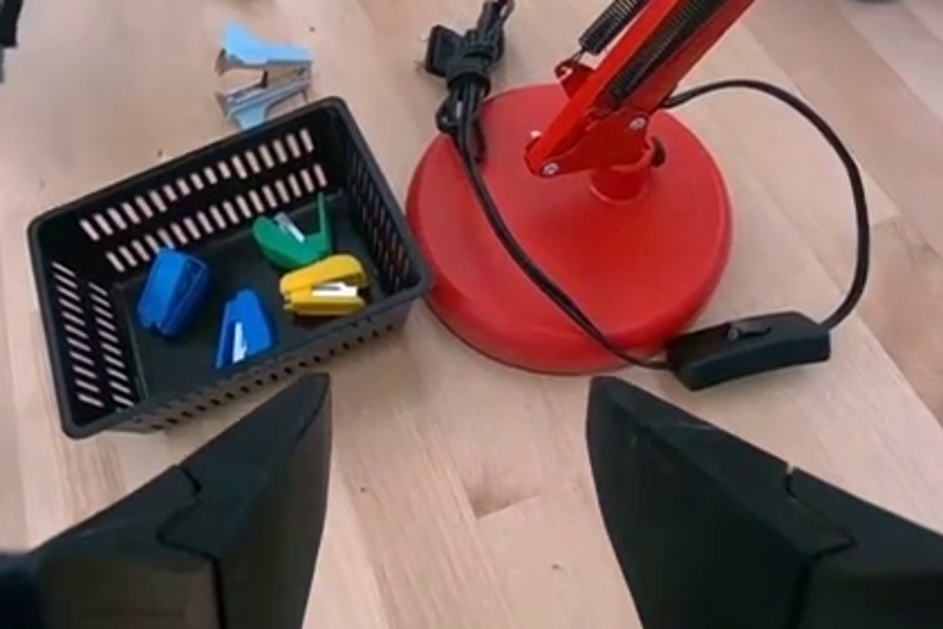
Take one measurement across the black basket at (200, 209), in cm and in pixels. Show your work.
Real span ≈ 15.6 cm
Edges: (48, 344), (395, 200)
Span in the image = sqrt((395 - 48)^2 + (344 - 200)^2) = 376 px
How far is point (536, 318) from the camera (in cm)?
30.8
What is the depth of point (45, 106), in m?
0.436
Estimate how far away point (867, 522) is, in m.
0.064
